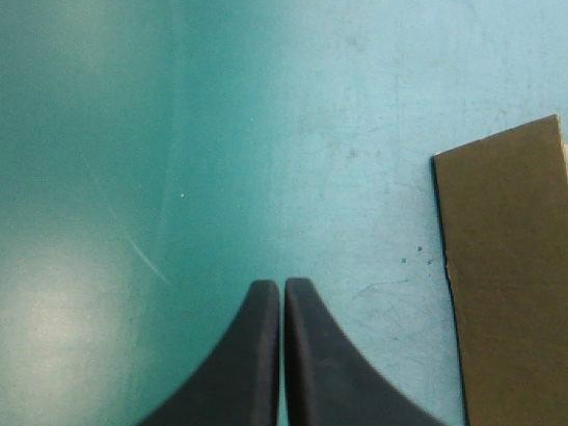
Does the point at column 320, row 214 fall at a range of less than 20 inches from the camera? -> yes
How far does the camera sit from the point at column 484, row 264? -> 12.5 inches from the camera.
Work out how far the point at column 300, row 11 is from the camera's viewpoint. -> I'd estimate 14.2 inches.
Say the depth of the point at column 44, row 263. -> 13.2 inches from the camera.
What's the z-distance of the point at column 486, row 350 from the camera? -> Depth: 12.6 inches.
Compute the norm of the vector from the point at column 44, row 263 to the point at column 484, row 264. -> They're about 10.9 inches apart.
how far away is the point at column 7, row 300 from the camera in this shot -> It's roughly 13.0 inches from the lens.
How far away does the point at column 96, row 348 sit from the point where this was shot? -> Maybe 13.0 inches.
